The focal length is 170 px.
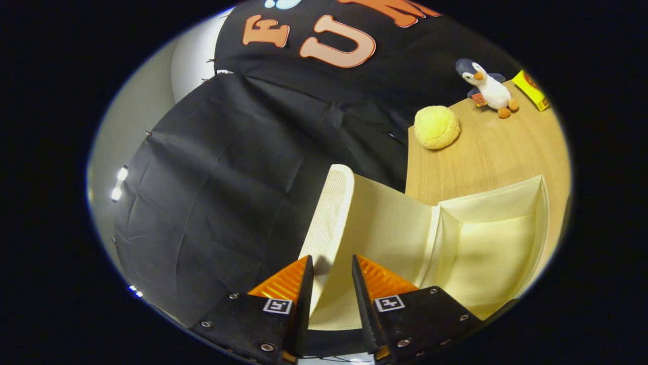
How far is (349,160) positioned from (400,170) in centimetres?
32.5

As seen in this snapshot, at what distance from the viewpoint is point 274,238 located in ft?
2.128

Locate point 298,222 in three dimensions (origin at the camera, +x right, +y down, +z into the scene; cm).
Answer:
(-13.4, 16.7, 70.2)

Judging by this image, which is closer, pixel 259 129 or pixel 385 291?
pixel 385 291

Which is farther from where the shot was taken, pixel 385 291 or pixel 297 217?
pixel 297 217

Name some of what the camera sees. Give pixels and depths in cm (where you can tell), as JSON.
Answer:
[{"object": "toy penguin", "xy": [489, 86]}, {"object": "wooden table", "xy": [481, 162]}, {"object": "round yellow plush", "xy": [437, 126], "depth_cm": 38.2}, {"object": "cream fabric storage box", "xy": [505, 195]}, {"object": "small yellow pack", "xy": [531, 90]}]

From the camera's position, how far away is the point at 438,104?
558 millimetres

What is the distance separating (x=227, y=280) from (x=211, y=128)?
0.845 meters

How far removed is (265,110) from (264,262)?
85.1 centimetres

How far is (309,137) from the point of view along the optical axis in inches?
32.05

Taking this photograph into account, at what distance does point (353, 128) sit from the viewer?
2.773 feet

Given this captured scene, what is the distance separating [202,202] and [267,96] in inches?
28.23

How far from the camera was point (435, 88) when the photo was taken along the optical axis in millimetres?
477

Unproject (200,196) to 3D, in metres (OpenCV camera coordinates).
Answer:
(-0.572, 0.039, 0.575)

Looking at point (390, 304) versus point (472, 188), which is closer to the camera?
point (390, 304)

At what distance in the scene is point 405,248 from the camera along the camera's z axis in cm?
19.2

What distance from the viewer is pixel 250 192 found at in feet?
2.165

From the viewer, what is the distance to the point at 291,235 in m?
0.676
